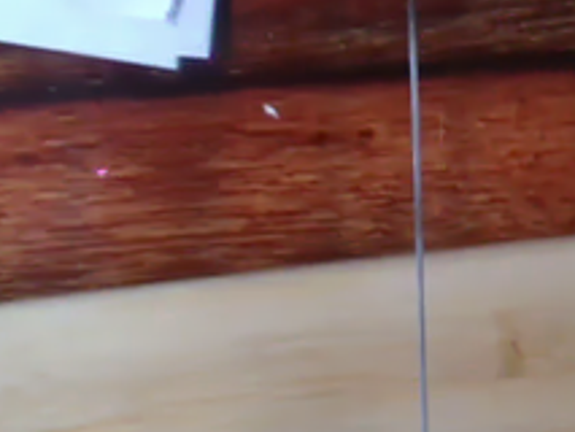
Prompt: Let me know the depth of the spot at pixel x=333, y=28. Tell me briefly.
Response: 374 mm from the camera.

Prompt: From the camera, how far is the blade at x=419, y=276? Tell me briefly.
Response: Roughly 351 mm.

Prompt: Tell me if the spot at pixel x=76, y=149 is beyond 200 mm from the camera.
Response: Yep

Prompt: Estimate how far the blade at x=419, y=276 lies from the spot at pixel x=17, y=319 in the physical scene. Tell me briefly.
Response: The distance is about 120 mm.

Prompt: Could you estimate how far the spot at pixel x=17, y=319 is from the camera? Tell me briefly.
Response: Roughly 375 mm from the viewpoint.

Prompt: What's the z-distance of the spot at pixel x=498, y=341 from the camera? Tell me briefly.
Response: Somewhere near 353 mm.

